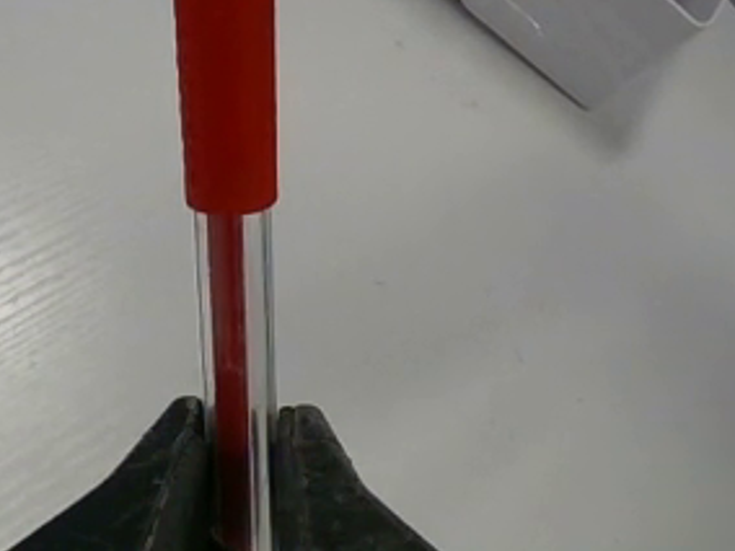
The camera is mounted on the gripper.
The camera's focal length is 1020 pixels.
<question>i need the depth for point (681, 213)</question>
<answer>About 51.5 centimeters</answer>
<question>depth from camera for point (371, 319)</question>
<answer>About 36.7 centimeters</answer>
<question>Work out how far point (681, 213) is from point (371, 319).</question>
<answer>About 21.8 centimeters</answer>
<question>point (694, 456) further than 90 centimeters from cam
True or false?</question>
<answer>False</answer>
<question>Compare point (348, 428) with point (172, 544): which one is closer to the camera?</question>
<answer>Point (172, 544)</answer>
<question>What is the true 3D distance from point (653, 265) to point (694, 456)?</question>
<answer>About 9.4 centimeters</answer>
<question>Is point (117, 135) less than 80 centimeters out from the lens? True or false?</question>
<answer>True</answer>
